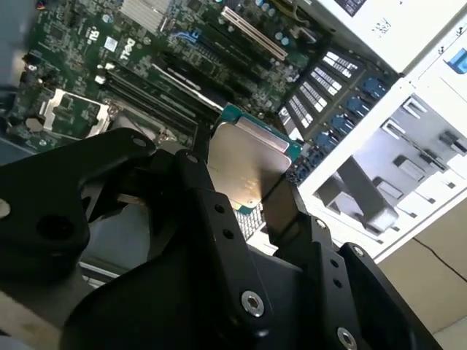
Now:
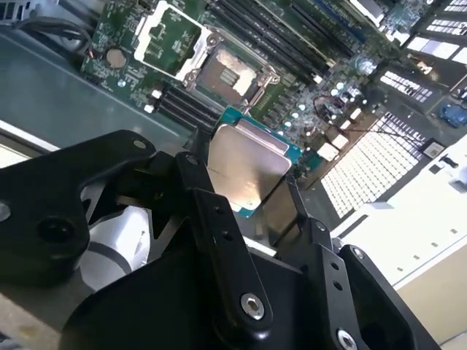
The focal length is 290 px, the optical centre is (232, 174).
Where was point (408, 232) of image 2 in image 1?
hidden
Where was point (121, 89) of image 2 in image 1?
[43, 147]
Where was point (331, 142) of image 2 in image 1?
hidden
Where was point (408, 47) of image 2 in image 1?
[280, 113]
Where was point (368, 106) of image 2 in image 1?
hidden
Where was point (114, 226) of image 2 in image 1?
hidden
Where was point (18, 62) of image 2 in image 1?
out of view
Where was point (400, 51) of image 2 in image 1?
hidden
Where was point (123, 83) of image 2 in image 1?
[44, 142]
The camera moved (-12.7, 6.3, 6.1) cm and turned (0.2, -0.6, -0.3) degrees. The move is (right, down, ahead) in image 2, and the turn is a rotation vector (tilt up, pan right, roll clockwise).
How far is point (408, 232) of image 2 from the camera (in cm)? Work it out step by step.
Match in image 1: hidden, so can't triangulate
Depth ≈ 51.4 cm
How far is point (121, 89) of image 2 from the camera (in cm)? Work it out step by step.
Match in image 1: (43, 147)
Lens distortion: small
Corrected for the turn = (43, 147) rotated by (-0.2, 0.6, 0.3) degrees = (47, 147)
Parallax in x = 47 - 121 = -74 px
Pixels from centre = 47 - 232 = -185 px
Depth = (focal length * move right - pixels from centre * move ahead) / parallax = (290 * (-12.7) - (-185) * 6.1) / (-74) = (-3683 - (-1128.5)) / (-74) = -2554.5 / (-74) = 34.5 cm
